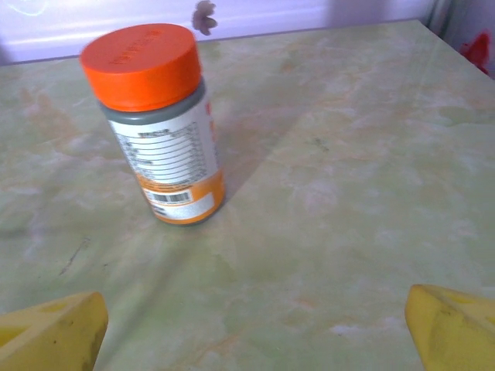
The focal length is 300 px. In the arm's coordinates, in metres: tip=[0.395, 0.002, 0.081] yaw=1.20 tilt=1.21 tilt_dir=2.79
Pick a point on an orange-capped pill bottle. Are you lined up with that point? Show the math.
Orange-capped pill bottle: at (158, 116)
Where the gripper would land if it went straight down: (264, 364)
Error right in the image ≈ -0.040 m
Error up in the image ≈ 0.076 m
Image right, in the arm's axes = (cos(yaw), sin(yaw)) = (cos(1.20), sin(1.20)) = (0.362, 0.932)
Image up, in the arm's axes = (-sin(yaw), cos(yaw)) = (-0.932, 0.362)
Move = error right · image right + error up · image up = -0.040 · (0.362, 0.932) + 0.076 · (-0.932, 0.362) = (-0.085, -0.010) m
Goal = tip + move = (0.395, 0.002) + (-0.085, -0.010) = (0.310, -0.008) m
Length of the move = √((-0.085)² + (-0.010)²) = 0.086 m
Lined up (within 0.02 m)? 0.086 ≥ 0.02, so no
